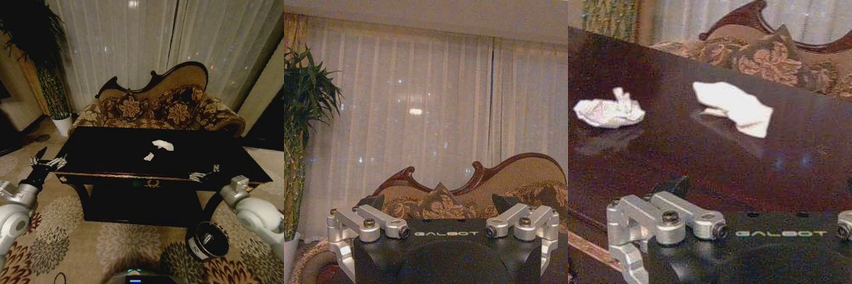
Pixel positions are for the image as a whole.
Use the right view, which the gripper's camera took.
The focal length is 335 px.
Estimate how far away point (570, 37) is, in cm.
69.5
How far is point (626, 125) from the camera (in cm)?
36.8
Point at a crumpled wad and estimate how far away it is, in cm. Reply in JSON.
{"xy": [609, 112], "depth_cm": 35.0}
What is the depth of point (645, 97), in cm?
45.3
